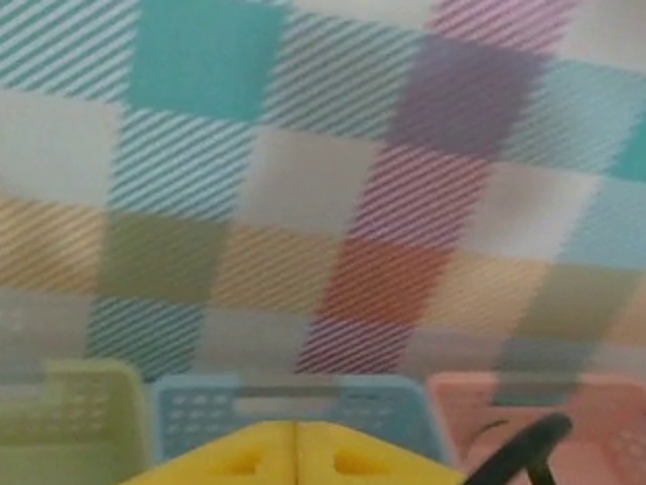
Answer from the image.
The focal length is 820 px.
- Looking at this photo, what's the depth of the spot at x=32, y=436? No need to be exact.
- 0.59 m
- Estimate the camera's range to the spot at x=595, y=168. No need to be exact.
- 0.60 m
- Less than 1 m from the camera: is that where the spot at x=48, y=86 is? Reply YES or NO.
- YES
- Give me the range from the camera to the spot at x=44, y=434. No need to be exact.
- 0.59 m
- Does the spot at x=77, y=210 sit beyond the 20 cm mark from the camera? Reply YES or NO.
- YES
